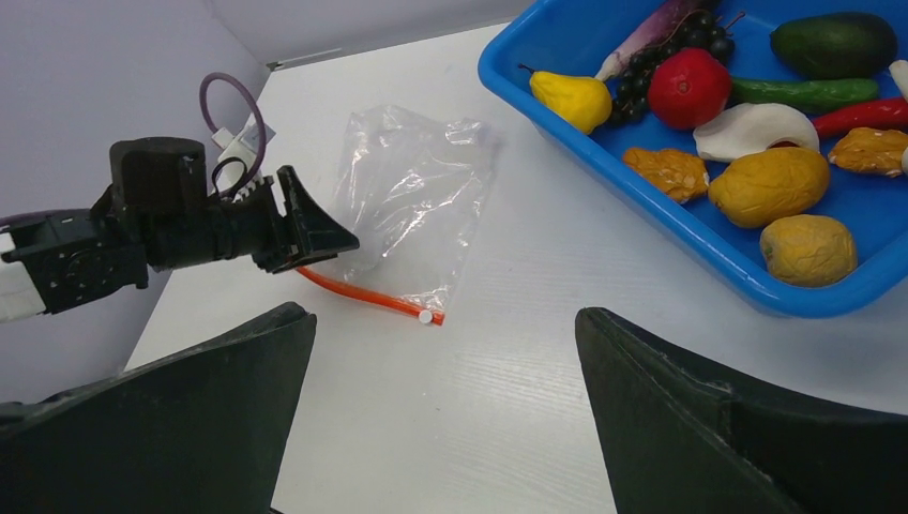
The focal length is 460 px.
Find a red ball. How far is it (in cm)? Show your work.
Pixel: (689, 93)
Edges: (662, 63), (715, 116)
Apparent size = sqrt((715 - 662)^2 + (116 - 63)^2) = 75 px
Physical size: about 7.0 cm
Depth = focal length * physical size / apparent size = 460 * 7.0 / 75 = 42.9 cm
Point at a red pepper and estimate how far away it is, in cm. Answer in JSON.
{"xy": [880, 115], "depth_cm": 37.7}
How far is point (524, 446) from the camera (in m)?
0.420
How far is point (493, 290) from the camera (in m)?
0.502
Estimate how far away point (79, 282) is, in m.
0.368
